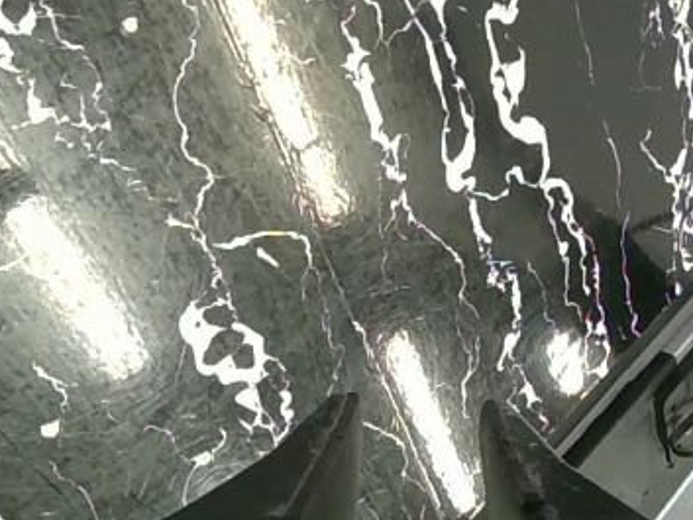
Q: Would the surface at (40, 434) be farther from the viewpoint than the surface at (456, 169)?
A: Nope
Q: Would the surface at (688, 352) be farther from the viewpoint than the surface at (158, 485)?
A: Yep
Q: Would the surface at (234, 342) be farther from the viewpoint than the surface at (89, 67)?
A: Yep
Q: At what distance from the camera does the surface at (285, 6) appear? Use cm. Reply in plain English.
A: From the lens, the surface at (285, 6) is about 26.4 cm away.
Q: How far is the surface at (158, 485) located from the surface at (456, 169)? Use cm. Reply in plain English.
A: The surface at (158, 485) and the surface at (456, 169) are 17.4 cm apart.
